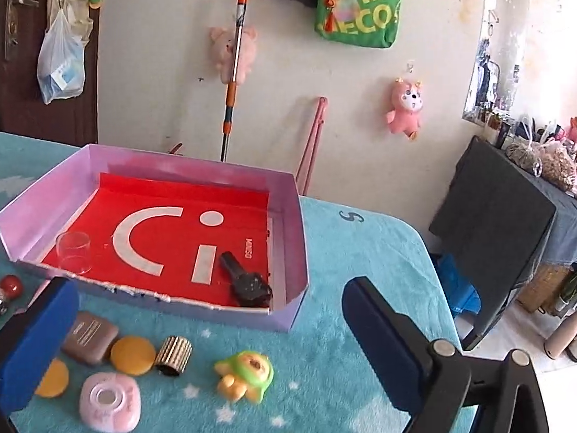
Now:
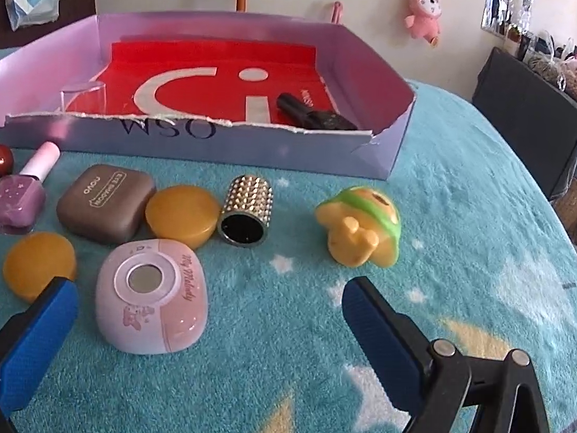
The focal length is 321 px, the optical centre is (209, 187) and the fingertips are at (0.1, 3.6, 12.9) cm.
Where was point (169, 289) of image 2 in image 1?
[118, 405]
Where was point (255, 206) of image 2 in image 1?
[175, 359]
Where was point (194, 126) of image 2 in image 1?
[146, 297]
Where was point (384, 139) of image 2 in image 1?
[281, 311]
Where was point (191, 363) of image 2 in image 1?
out of view
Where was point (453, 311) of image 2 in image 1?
out of view
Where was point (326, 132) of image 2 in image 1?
[235, 309]
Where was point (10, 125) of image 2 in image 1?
[21, 263]
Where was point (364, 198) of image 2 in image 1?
[242, 365]
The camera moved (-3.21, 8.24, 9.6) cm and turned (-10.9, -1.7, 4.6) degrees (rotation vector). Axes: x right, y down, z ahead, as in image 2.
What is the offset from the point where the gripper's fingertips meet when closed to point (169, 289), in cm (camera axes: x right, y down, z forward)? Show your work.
In image 1: (118, 405)
Lens distortion: too large to triangulate
Estimated depth: about 11.3 cm
Right of the camera = (x - centre x) * depth / focal length = (169 - 209) * 11.3 / 321 = -1.4 cm
Down from the camera = (y - centre y) * depth / focal length = (289 - 187) * 11.3 / 321 = 3.6 cm
From the fingertips = (right, down, depth) - fingertips = (-1.4, 3.6, 11.3) - (0.1, 3.6, 12.9) = (-1.5, 0.0, -1.6) cm
Would the fingertips close on that exact spot? yes
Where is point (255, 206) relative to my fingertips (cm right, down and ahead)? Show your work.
In image 1: (175, 359)
Lens distortion: too large to triangulate
Estimated depth: about 15.1 cm
Right of the camera = (x - centre x) * depth / focal length = (255 - 209) * 15.1 / 321 = 2.2 cm
Down from the camera = (y - centre y) * depth / focal length = (206 - 187) * 15.1 / 321 = 0.9 cm
From the fingertips = (right, down, depth) - fingertips = (2.2, 0.9, 15.1) - (0.1, 3.6, 12.9) = (2.1, -2.7, 2.2) cm
Would the fingertips close on that exact spot? no
